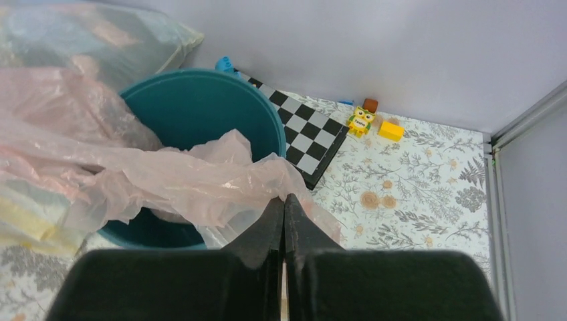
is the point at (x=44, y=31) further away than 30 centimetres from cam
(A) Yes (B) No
A
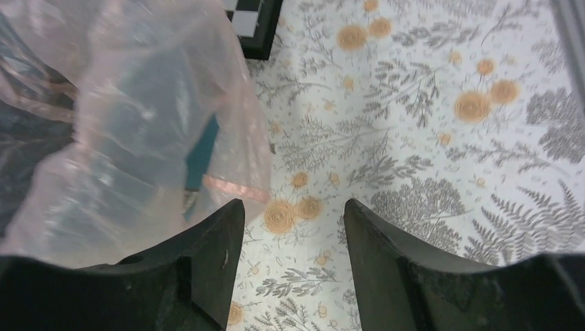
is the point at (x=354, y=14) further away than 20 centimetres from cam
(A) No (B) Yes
B
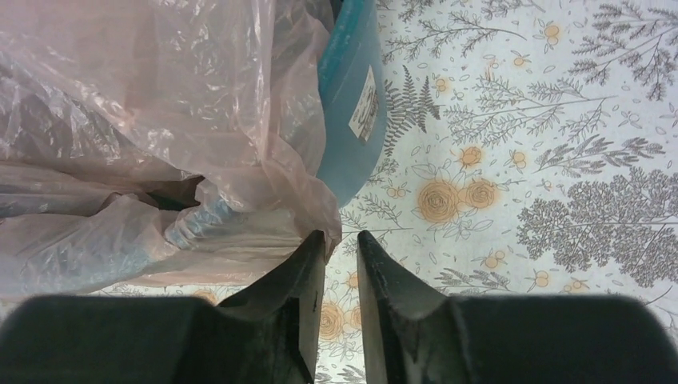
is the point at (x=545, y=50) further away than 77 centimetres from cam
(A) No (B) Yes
A
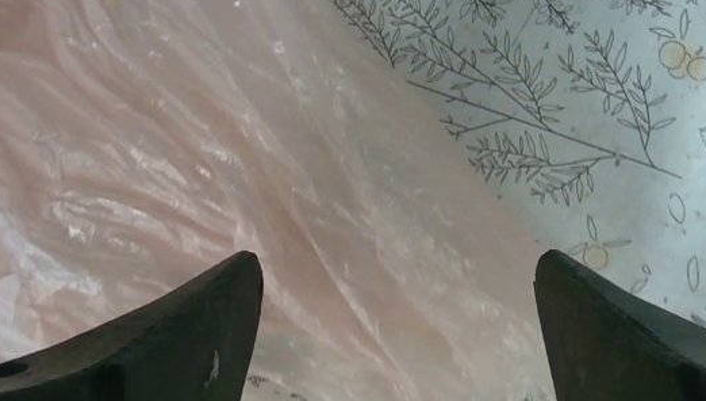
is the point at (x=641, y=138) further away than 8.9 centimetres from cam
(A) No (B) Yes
B
